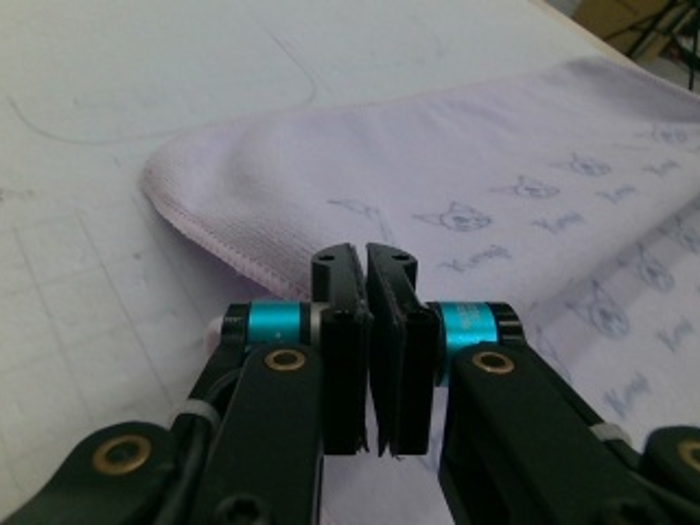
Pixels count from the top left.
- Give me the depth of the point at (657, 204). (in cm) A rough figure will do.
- 26 cm
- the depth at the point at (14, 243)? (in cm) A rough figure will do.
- 14 cm
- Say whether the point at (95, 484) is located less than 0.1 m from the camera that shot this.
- Yes
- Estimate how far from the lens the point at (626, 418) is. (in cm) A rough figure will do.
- 18 cm
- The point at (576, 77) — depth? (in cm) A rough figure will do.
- 37 cm
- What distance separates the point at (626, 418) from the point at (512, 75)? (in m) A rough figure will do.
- 0.25 m
